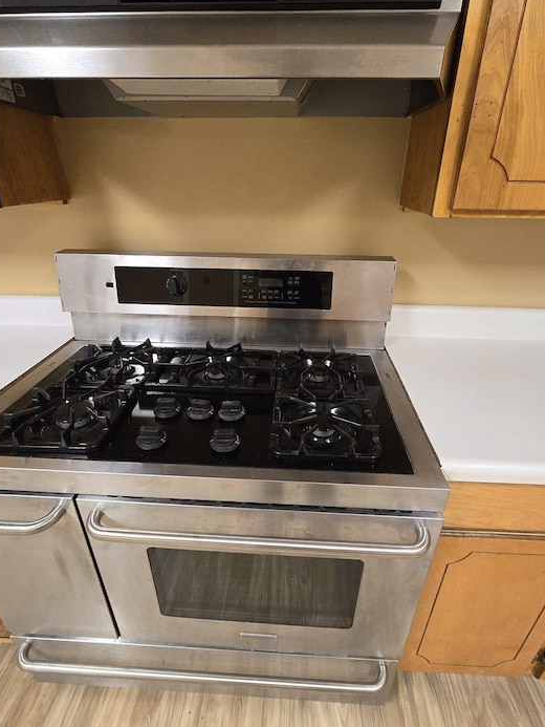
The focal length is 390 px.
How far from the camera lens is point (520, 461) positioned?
0.77 meters

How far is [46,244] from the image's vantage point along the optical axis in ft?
4.04

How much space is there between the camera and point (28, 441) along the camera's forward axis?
791 mm

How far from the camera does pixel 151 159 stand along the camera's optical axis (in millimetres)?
1104

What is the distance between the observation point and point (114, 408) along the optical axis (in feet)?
2.85

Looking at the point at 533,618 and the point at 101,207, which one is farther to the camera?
the point at 101,207

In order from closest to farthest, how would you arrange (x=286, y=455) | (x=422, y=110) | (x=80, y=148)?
(x=286, y=455) → (x=422, y=110) → (x=80, y=148)

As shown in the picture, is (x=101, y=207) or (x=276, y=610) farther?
(x=101, y=207)

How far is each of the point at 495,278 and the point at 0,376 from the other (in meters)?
1.45

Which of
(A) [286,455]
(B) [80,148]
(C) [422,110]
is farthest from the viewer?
(B) [80,148]

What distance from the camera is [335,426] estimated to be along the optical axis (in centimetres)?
82

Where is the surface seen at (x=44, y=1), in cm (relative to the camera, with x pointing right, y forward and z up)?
(-41, 68, 65)

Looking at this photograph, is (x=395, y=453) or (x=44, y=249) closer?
(x=395, y=453)

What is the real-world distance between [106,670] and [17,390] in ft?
2.45

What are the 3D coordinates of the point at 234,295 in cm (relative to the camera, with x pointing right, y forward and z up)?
(-11, 112, 20)

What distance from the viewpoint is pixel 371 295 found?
1093 millimetres

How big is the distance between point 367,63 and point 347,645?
1206 millimetres

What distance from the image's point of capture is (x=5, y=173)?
930mm

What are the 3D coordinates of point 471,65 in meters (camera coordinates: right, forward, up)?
(0.37, 0.70, 0.56)

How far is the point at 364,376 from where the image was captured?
1043mm

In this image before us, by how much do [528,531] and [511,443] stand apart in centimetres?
21

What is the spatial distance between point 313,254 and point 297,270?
0.49ft

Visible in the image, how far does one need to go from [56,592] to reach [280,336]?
32.6 inches
